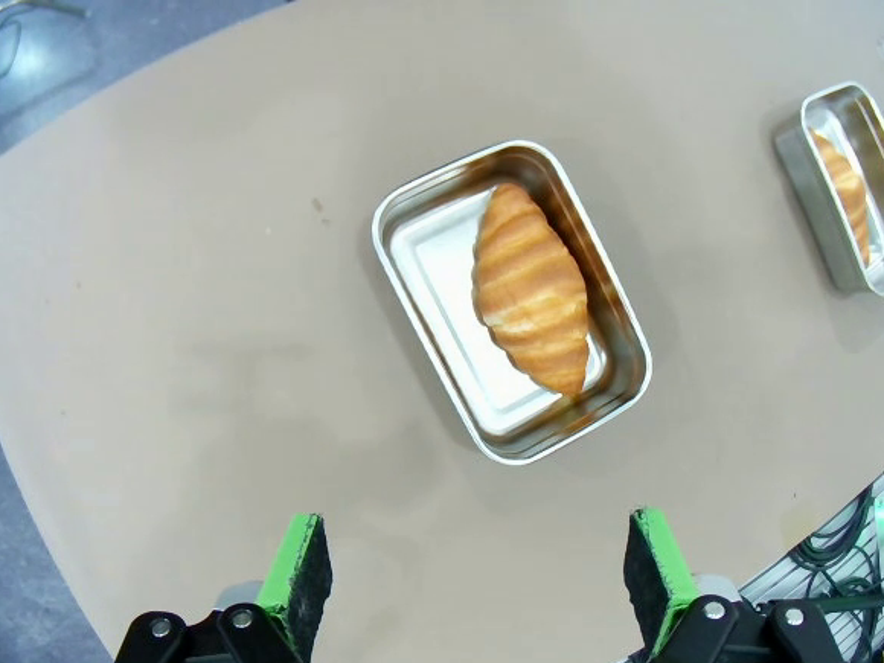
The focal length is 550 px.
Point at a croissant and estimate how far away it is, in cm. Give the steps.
Pixel: (529, 285)
Opposite edges: (482, 220), (585, 377)
Apparent size = sqrt((585 - 482)**2 + (377 - 220)**2) = 188 px
Real size ~ 12.4 cm
Distance from the camera = focal length * real size / apparent size = 550 * 12.4 / 188 = 36.3 cm
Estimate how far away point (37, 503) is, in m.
0.338
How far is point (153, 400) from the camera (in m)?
0.350
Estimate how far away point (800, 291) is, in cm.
41.7
